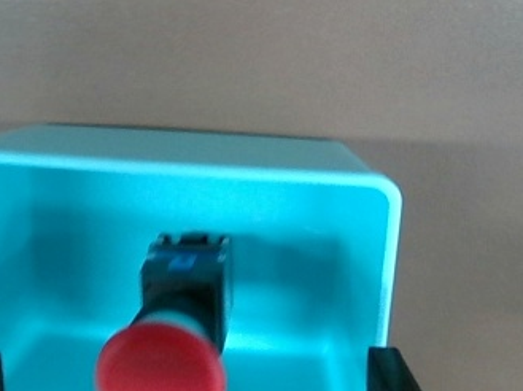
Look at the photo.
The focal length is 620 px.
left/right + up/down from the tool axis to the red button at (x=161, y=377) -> 9 mm left and 11 mm down
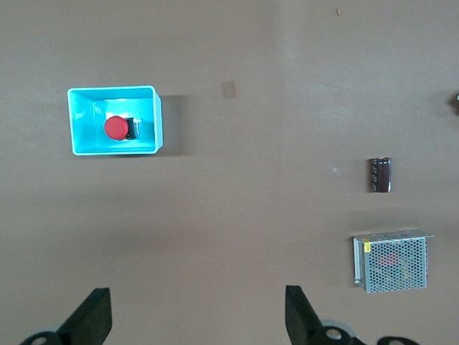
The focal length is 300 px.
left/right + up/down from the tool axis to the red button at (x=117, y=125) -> 154 mm left and 125 mm up
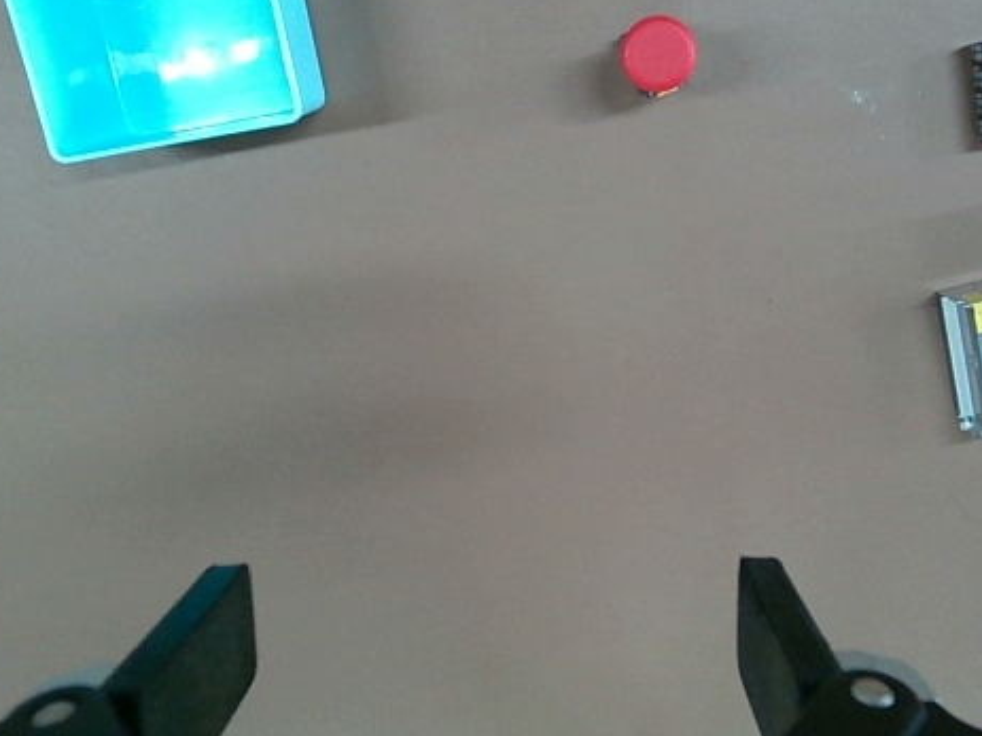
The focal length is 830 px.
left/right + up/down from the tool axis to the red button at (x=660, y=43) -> 66 mm right and 156 mm up
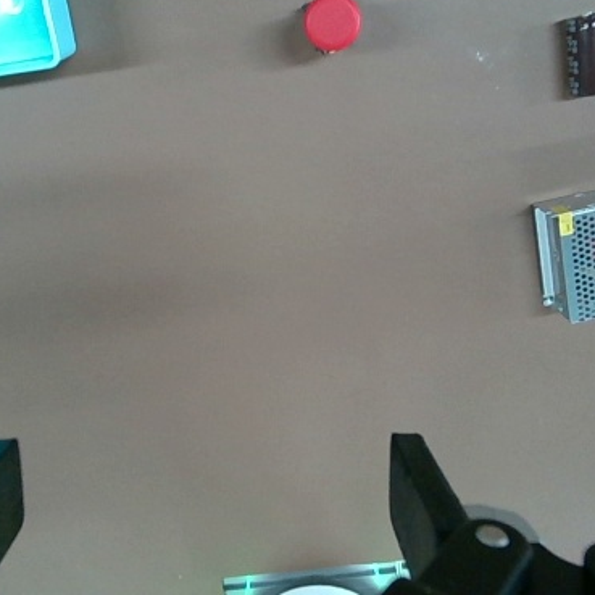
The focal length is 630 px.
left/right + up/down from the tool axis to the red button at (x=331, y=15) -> 66 mm right and 174 mm up
